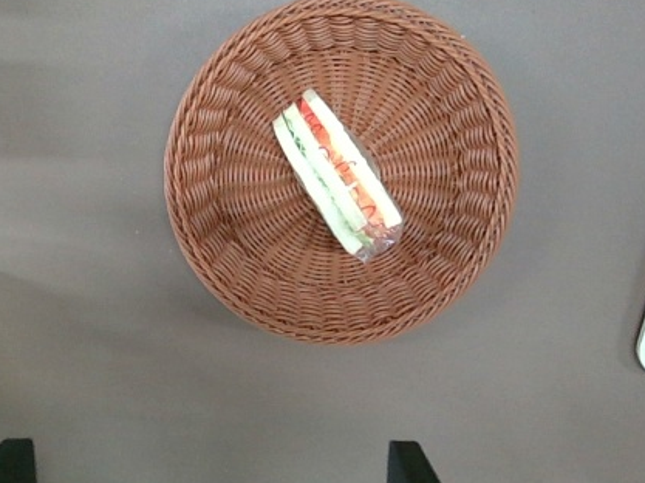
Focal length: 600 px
[request] what is distance between the basket @ (228, 188) and the sandwich @ (337, 177)
Give it in centimetres. Number only.
[reply] 12.5
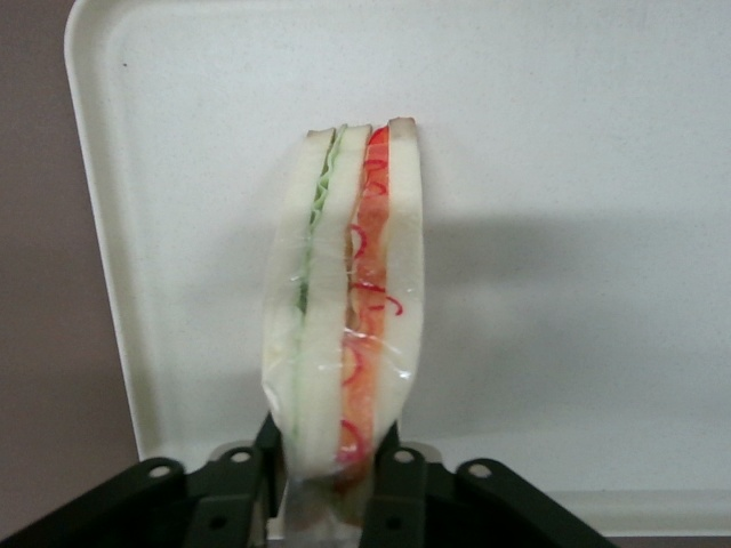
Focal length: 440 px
[request] what is distance between pixel (442, 39) and the sandwich @ (344, 343)
Give it in centimetres. Number only.
[reply] 13.4
